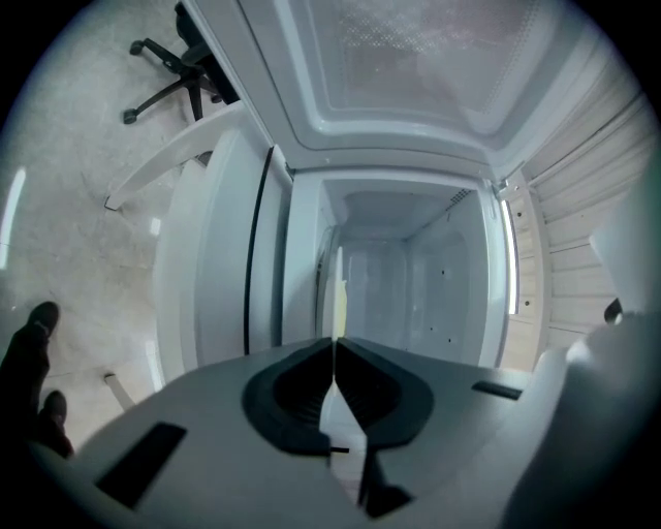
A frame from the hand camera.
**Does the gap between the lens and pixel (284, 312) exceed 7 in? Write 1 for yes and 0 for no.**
0

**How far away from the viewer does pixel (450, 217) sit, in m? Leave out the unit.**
0.17

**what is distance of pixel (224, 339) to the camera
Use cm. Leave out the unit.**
9

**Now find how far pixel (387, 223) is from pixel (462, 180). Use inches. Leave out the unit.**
6

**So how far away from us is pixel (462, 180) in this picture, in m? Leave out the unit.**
0.12

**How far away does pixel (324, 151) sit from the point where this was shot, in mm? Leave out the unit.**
114

